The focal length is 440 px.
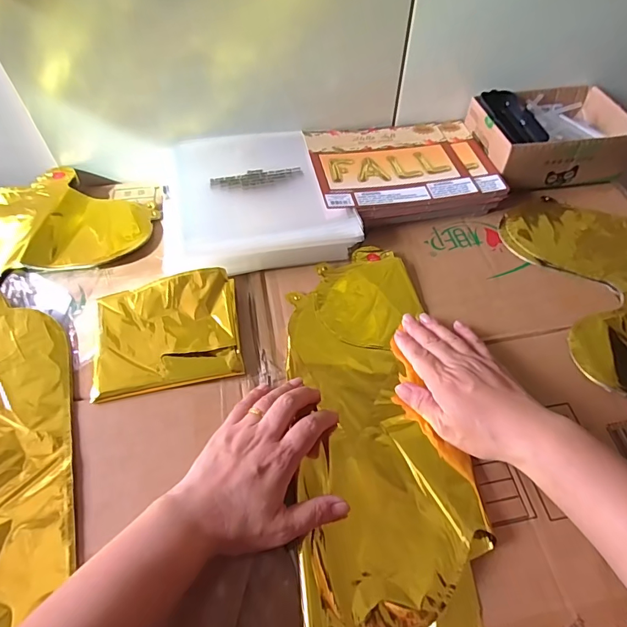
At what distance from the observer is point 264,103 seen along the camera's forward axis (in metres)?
0.575

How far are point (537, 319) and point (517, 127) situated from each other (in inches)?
11.31

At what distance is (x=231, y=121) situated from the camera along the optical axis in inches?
22.86

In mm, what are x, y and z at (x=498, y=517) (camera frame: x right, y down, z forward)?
(150, 165, 355)

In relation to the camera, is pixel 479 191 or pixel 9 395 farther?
pixel 479 191

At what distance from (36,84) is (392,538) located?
0.599 m

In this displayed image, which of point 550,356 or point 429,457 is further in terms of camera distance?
point 550,356

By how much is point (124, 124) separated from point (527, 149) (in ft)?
1.665

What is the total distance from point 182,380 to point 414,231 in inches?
12.94

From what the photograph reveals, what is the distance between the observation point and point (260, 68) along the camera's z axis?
0.543 meters

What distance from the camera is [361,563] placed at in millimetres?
330

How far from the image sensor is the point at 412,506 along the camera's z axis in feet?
1.157

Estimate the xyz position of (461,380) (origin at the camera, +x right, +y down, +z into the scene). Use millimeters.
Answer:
(125, 57, 371)

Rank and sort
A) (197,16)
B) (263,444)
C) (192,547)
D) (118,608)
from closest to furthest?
(118,608), (192,547), (263,444), (197,16)

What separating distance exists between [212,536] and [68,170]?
0.514 metres

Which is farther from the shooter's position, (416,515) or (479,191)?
(479,191)

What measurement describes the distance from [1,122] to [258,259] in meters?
0.539

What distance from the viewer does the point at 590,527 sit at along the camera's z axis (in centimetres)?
30.2

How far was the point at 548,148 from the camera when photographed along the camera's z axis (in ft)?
1.766

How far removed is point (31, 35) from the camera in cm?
46.1

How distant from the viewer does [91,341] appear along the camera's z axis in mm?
443

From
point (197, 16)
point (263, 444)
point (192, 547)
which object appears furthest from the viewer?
point (197, 16)

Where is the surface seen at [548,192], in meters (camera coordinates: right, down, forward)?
(0.321, -0.166, 0.599)
